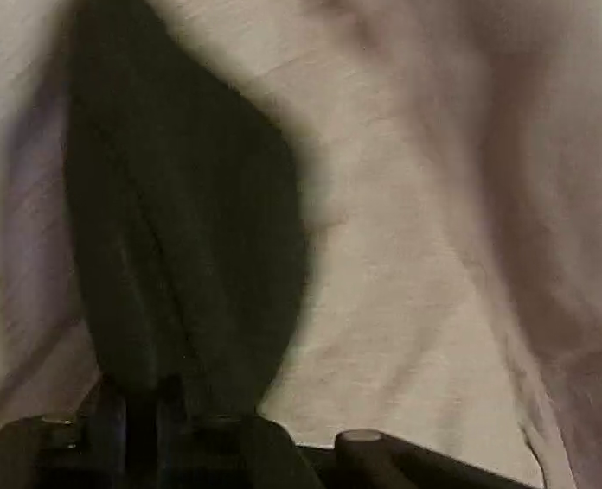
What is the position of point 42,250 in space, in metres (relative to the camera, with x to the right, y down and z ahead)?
(-0.066, 0.002, 0.157)

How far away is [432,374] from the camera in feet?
0.97

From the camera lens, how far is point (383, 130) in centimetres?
29.1

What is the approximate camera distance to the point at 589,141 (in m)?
0.34

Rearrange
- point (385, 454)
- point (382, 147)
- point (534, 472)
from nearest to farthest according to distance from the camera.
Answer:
point (385, 454) → point (382, 147) → point (534, 472)

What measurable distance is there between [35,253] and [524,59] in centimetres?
25.9

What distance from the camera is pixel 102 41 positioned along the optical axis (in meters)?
0.17

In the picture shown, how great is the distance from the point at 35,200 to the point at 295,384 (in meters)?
0.11

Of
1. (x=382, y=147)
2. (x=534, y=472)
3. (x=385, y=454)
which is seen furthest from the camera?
(x=534, y=472)

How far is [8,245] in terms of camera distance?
0.497ft

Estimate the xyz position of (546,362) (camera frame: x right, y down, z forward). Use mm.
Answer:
(161, 74, 394)

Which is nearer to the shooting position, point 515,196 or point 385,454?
point 385,454

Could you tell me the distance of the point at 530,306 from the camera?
369 mm

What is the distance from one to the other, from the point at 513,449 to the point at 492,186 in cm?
15.7

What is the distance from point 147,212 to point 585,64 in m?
0.27

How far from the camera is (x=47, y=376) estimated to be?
15.3cm

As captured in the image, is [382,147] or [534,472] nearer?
[382,147]

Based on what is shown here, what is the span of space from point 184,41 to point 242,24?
46 millimetres

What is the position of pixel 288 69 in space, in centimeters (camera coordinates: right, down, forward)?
(-0.3, -6.7, 24.7)

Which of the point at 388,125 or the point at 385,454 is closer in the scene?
the point at 385,454

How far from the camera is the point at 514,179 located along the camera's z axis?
0.33 m

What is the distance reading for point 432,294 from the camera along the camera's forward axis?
305 millimetres

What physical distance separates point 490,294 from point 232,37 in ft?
0.68
